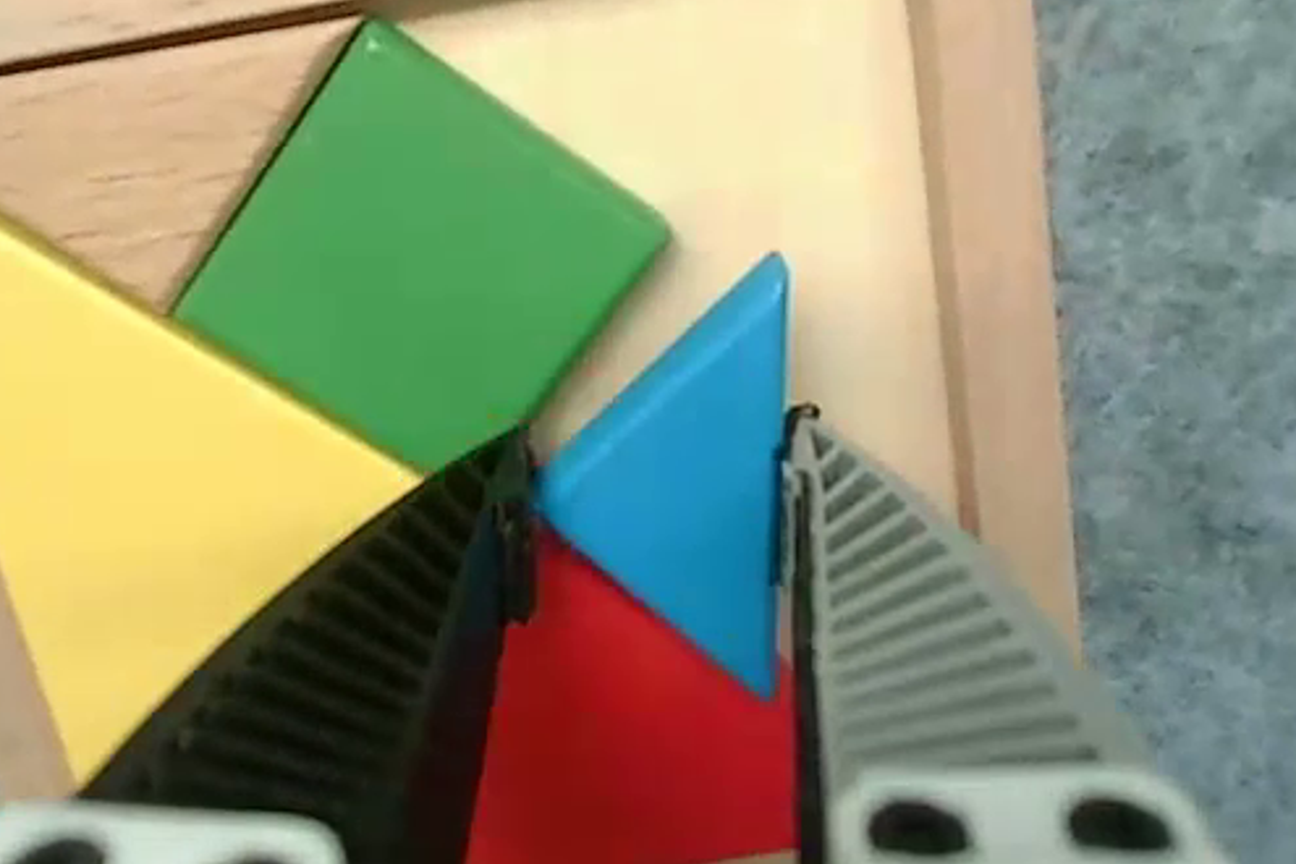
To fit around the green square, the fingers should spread 3 centimetres.
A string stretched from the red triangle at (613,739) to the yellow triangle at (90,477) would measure 6 centimetres.
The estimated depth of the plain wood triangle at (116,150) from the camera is 11 centimetres.
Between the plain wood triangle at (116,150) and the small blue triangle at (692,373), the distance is 6 centimetres.
